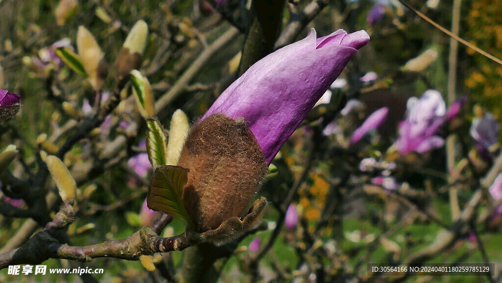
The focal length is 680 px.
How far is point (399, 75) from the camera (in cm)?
32.7
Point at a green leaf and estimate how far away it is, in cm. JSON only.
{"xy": [168, 191], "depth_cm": 16.9}
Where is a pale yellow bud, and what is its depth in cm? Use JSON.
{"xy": [89, 56], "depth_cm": 27.1}
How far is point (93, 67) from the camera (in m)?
0.27
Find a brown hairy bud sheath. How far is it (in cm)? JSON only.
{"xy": [221, 170], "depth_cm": 17.0}
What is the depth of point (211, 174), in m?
0.17
